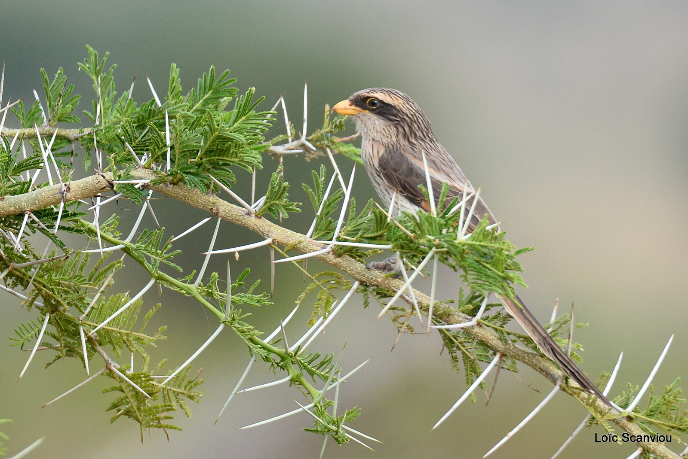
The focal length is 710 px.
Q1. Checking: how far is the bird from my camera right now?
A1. 0.457 m.

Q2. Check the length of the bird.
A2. 0.265 m.

